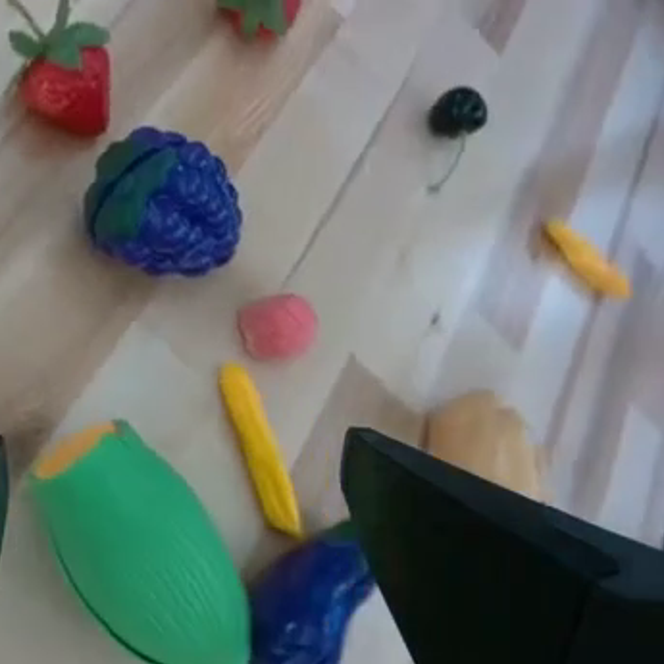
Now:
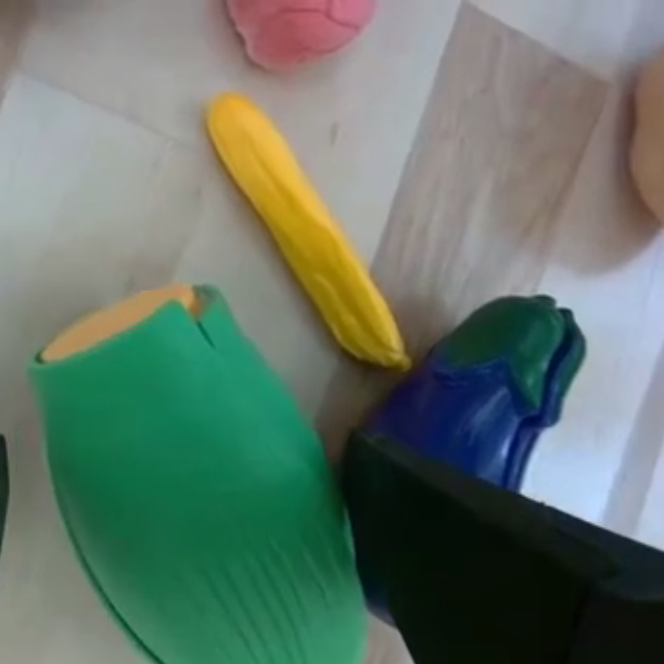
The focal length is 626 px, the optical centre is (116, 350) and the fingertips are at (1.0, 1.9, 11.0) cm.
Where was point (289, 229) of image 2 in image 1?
[252, 441]
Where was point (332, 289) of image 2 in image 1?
[267, 480]
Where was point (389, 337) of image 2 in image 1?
[293, 516]
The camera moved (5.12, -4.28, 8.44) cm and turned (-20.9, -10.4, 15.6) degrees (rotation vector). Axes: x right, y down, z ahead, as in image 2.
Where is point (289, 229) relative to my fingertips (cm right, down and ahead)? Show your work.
Same point in image 1: (252, 441)
Lens distortion: small
With the camera's turn undone = (252, 441) rotated by (20.9, 10.4, -15.6) degrees = (371, 150)
Disparity in x = 371 - 289 = 82 px
Pixels from centre = 371 - 116 = 255 px
Depth = (focal length * move right - pixels from centre * move ahead) / disparity = (626 * 5.12 - 255 * 8.44) / 82 = (3205.12 - 2152.2) / 82 = 1052.92 / 82 = 12.8 cm
Right of the camera = (x - centre x) * depth / focal length = (289 - 116) * 12.8 / 626 = 3.5 cm
Down from the camera = (y - centre y) * depth / focal length = (229 - 350) * 12.8 / 626 = -2.5 cm
From the fingertips = (right, down, depth) - fingertips = (3.5, -2.5, 12.8) - (1.0, 1.9, 11.0) = (2.5, -4.4, 1.8) cm
Would the fingertips close on that exact spot? no
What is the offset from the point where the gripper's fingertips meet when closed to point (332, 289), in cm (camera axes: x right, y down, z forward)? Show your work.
Same point in image 1: (267, 480)
Lens distortion: small
With the camera's turn undone = (267, 480) rotated by (20.9, 10.4, -15.6) degrees = (395, 187)
Disparity in y = 187 - 289 = -102 px
Pixels from centre = 187 - 350 = -163 px
Depth = (focal length * move down - pixels from centre * move ahead) / disparity = (626 * (-4.28) - (-163) * 8.44) / (-102) = (-2679.28 - (-1375.72)) / (-102) = -1303.56 / (-102) = 12.8 cm
Right of the camera = (x - centre x) * depth / focal length = (332 - 116) * 12.8 / 626 = 4.4 cm
Down from the camera = (y - centre y) * depth / focal length = (289 - 350) * 12.8 / 626 = -1.2 cm
From the fingertips = (right, down, depth) - fingertips = (4.4, -1.2, 12.8) - (1.0, 1.9, 11.0) = (3.4, -3.1, 1.8) cm
Would the fingertips close on that exact spot? no
